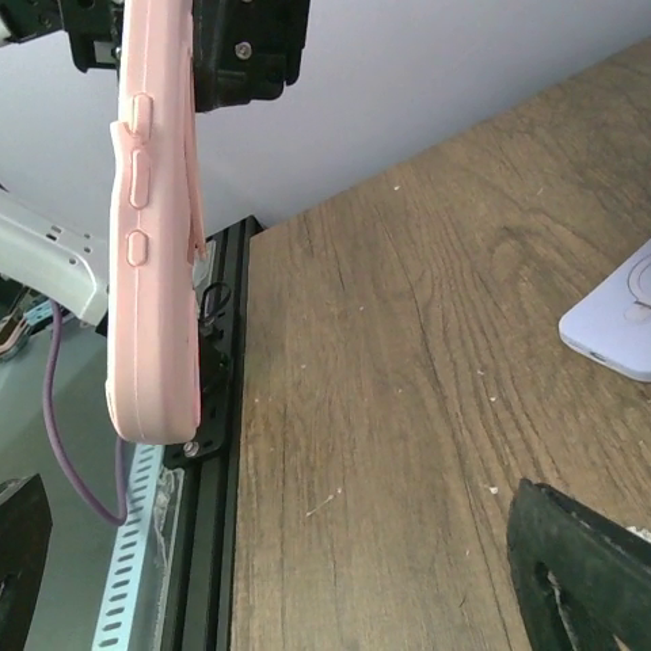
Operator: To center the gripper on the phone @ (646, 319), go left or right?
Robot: right
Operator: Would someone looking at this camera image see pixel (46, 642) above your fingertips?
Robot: no
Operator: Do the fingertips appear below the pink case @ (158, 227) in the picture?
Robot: yes
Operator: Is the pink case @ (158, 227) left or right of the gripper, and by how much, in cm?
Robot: 2.5 centimeters to the left
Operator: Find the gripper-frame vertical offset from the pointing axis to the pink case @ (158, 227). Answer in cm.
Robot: 4.5 centimeters up
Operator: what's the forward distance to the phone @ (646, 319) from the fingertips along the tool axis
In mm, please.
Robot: around 242 millimeters
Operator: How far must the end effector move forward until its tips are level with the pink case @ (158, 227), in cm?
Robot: around 2.9 centimeters
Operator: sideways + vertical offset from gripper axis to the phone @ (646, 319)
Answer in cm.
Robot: 23.5 centimeters to the right; 6.9 centimeters down
